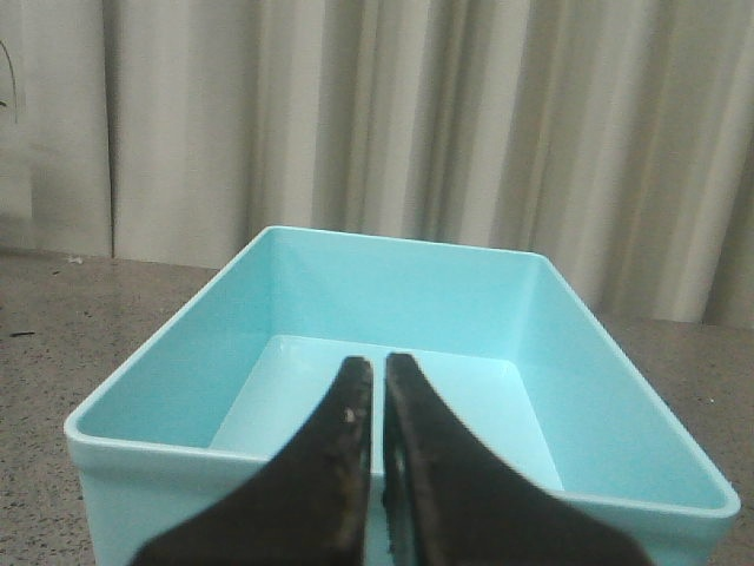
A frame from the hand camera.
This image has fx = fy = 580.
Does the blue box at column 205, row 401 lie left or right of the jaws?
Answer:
left
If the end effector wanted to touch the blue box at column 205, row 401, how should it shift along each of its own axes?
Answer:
left 10.1 centimeters, down 13.1 centimeters, forward 20.3 centimeters
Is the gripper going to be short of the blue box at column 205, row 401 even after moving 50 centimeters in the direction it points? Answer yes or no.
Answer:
no
